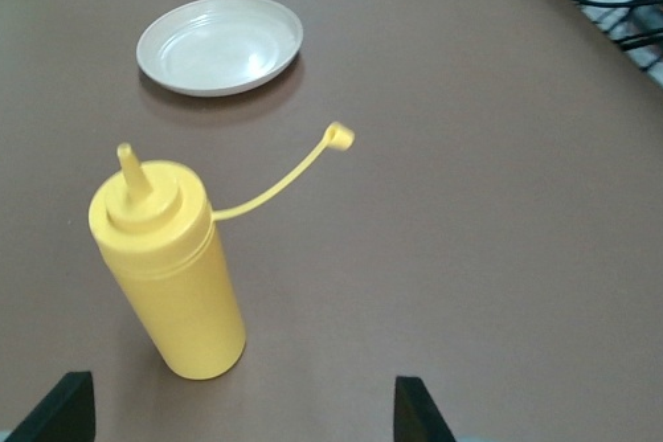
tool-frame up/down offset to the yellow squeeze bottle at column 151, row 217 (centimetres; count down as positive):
-4
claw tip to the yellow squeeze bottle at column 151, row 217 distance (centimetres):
11
